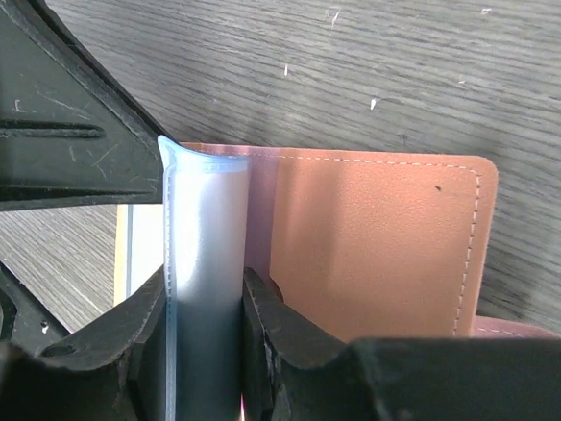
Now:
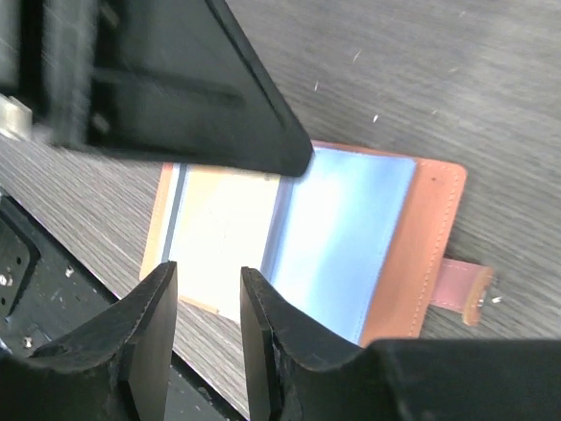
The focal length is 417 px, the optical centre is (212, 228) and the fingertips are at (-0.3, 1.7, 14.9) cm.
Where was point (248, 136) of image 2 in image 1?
[119, 169]
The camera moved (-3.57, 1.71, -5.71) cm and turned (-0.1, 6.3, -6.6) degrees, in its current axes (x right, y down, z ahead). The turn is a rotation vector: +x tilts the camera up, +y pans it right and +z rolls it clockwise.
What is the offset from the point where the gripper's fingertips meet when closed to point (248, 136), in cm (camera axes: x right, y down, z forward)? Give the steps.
Match in image 1: (119, 169)
Lens distortion: small
Without the rotation = (119, 169) rotated by (0.1, -6.3, 6.6) degrees = (77, 153)
Parallax in x = 77 - 248 = -171 px
Pixels from centre = 77 - 212 = -135 px
Depth = (focal length * move right - pixels from centre * move ahead) / parallax = (417 * (-3.57) - (-135) * (-5.71)) / (-171) = (-1488.69 - 770.85) / (-171) = -2259.54 / (-171) = 13.2 cm
Right of the camera = (x - centre x) * depth / focal length = (248 - 212) * 13.2 / 417 = 1.1 cm
Down from the camera = (y - centre y) * depth / focal length = (136 - 228) * 13.2 / 417 = -2.9 cm
Offset = (right, down, depth) - fingertips = (1.1, -2.9, 13.2) - (-0.3, 1.7, 14.9) = (1.4, -4.6, -1.7) cm
Is that point where the fingertips would close? no
